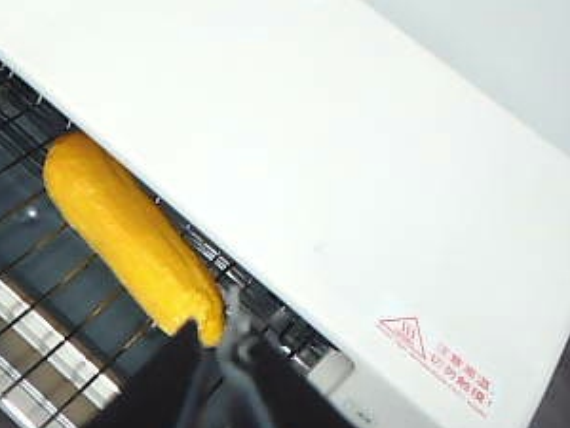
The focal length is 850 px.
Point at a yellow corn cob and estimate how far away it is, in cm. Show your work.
Pixel: (95, 193)
Edges: (108, 266), (164, 217)
Span in the image = sqrt((164 - 108)^2 + (266 - 217)^2) = 74 px
Physical span ≈ 3.5 cm
Distance from the camera = focal length * physical span / span in the image = 850 * 3.5 / 74 = 40.2 cm
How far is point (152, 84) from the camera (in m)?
0.365
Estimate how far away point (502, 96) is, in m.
0.803
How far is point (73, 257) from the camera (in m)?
0.512
